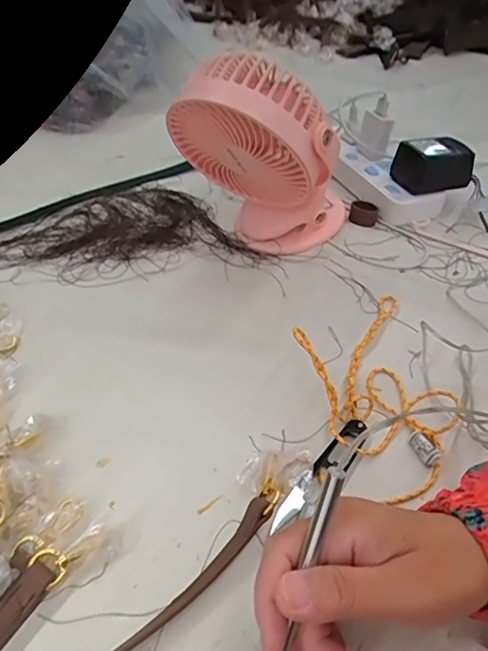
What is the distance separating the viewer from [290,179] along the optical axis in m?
0.429

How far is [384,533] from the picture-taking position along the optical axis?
0.240m

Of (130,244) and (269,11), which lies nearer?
(130,244)

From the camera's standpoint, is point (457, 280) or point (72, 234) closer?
point (457, 280)

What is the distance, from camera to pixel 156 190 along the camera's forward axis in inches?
22.42

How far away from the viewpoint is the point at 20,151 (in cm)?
64.5

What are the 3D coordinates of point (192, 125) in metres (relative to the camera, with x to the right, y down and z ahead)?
(-0.042, -0.164, 0.412)

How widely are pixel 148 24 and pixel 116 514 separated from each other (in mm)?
658

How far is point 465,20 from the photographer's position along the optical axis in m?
0.809

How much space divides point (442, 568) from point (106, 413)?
0.257 metres

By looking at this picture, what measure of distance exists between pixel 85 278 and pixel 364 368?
0.278 metres

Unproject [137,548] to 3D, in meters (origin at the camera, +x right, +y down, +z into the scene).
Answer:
(-0.068, 0.142, 0.322)

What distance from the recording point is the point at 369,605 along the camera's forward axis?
8.70 inches

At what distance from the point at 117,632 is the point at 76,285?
30.7 cm

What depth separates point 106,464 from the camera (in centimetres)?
36.1

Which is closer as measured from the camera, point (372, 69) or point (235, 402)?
point (235, 402)

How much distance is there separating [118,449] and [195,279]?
0.608ft

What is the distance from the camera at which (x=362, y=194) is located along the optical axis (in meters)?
0.552

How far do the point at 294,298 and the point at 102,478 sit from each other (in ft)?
0.749

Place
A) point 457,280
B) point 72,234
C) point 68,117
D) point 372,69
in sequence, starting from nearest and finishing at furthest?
point 457,280 → point 72,234 → point 68,117 → point 372,69

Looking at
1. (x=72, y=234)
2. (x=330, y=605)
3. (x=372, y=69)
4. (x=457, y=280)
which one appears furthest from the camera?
(x=372, y=69)

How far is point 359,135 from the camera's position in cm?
58.5

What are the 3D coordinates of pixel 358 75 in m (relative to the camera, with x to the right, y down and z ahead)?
(0.188, -0.411, 0.825)
